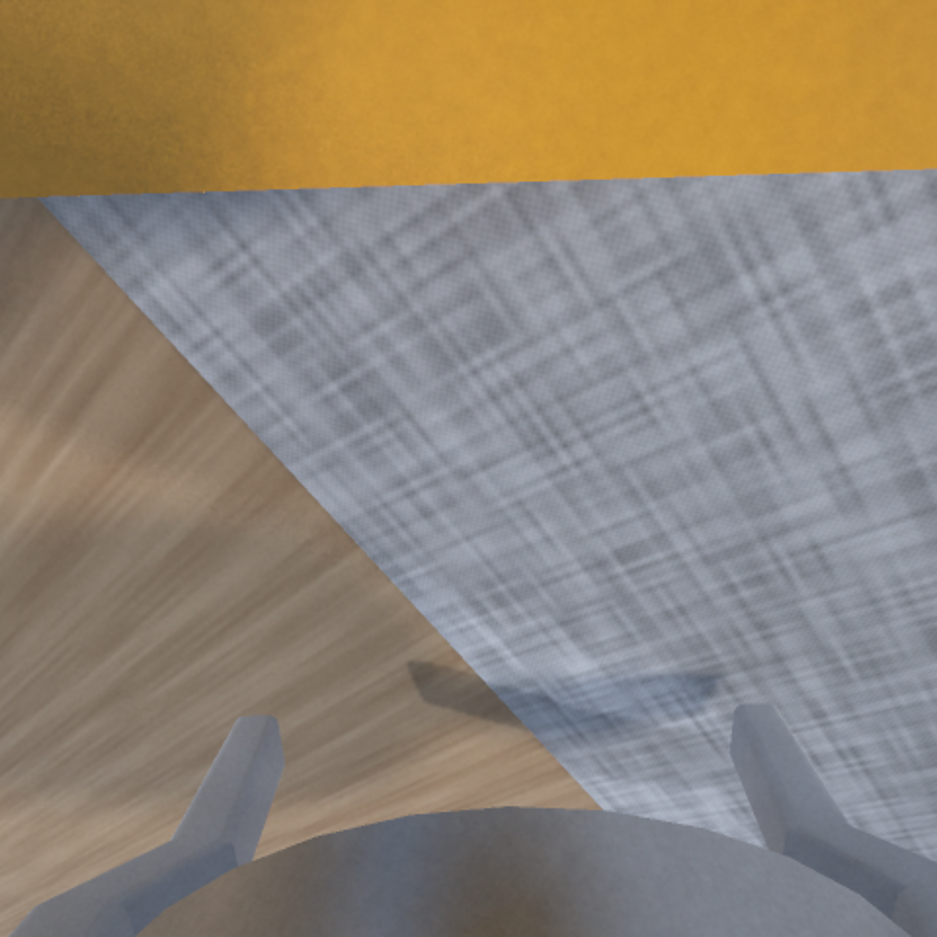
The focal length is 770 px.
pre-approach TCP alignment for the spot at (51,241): Left: 6 cm and up: 8 cm
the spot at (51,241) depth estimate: 10 cm
